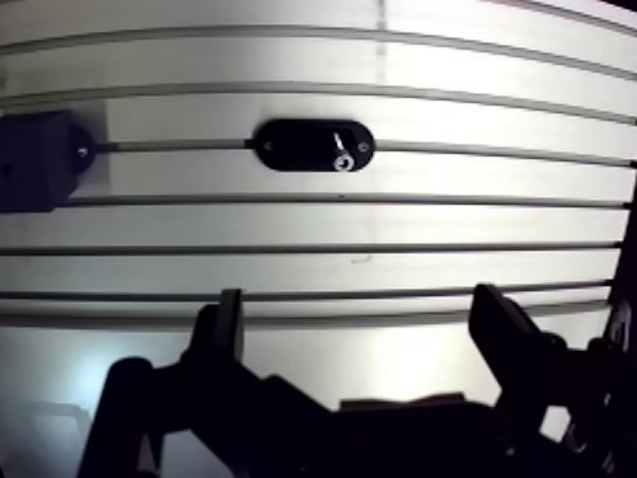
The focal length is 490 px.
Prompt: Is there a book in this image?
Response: no

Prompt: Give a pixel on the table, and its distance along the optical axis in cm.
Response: [284, 229], 45.2cm

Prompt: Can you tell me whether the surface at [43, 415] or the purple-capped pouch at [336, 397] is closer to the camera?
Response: I can't tell, because I don't see any purple-capped pouch.

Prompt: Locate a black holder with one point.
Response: [284, 144]

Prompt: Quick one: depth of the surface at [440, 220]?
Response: It's 47.1cm away.

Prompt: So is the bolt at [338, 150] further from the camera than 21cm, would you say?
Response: yes

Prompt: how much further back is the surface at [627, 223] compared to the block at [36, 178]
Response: 21.1cm more distance.

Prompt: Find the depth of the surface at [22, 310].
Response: 44.4cm or so.

